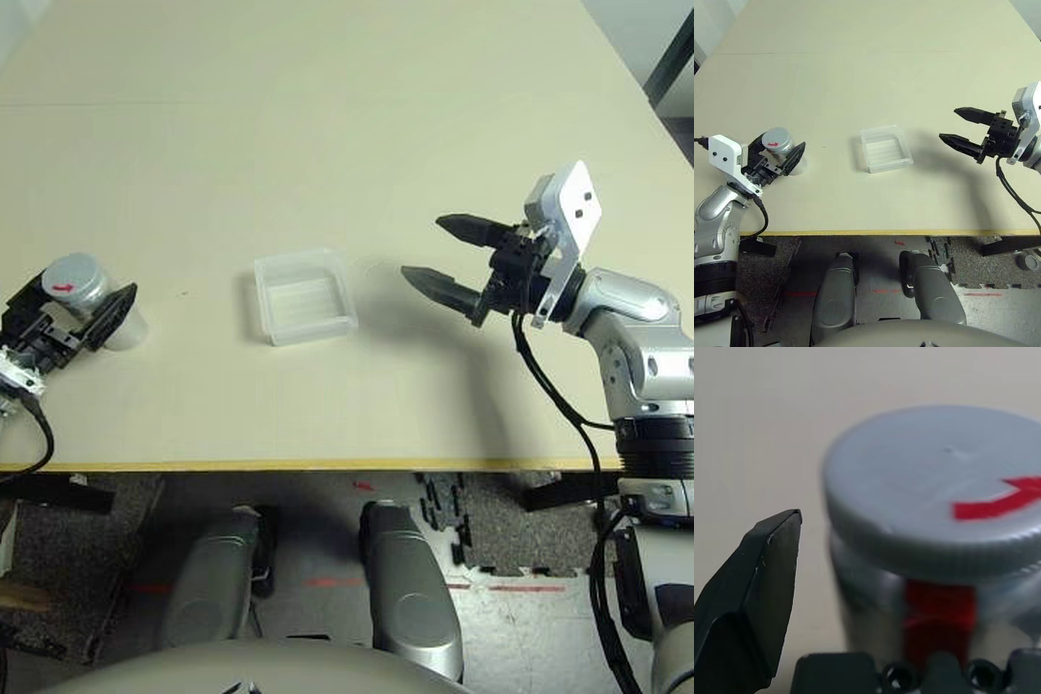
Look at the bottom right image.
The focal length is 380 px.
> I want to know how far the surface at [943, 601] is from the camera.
Maybe 0.070 m.
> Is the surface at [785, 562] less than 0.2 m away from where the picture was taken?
yes
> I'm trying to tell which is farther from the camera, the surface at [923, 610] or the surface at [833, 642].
The surface at [833, 642], by depth.
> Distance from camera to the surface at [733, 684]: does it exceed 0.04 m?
yes
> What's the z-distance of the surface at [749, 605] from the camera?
Its depth is about 0.082 m.
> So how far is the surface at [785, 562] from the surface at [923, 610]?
Roughly 0.049 m.
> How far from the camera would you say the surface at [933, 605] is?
Estimated at 0.070 m.
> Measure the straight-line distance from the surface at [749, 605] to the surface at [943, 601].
Roughly 0.042 m in a straight line.
